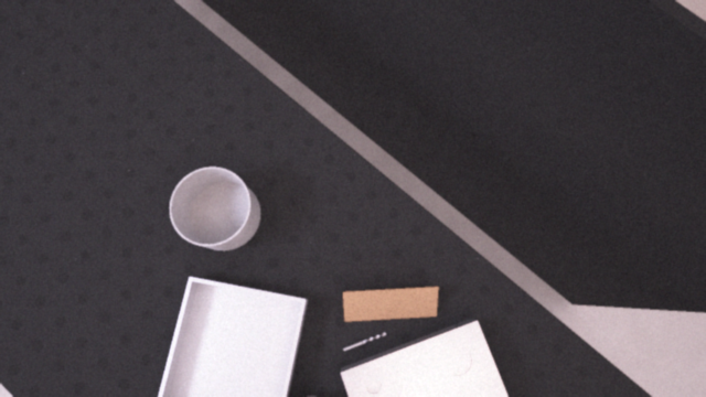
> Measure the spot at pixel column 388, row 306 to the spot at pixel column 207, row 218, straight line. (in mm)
around 302 mm
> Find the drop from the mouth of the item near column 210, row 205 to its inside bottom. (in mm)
around 73 mm
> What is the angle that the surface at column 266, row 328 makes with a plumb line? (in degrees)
around 90 degrees
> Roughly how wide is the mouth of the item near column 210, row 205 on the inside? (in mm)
around 106 mm
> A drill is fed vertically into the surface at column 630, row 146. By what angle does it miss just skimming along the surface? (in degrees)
around 0 degrees
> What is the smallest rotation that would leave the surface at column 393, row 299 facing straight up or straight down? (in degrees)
around 39 degrees
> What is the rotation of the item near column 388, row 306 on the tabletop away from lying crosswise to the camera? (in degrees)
around 3 degrees
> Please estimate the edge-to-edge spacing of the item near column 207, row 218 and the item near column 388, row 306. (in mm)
around 161 mm
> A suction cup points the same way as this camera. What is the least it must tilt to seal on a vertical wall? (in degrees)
around 78 degrees
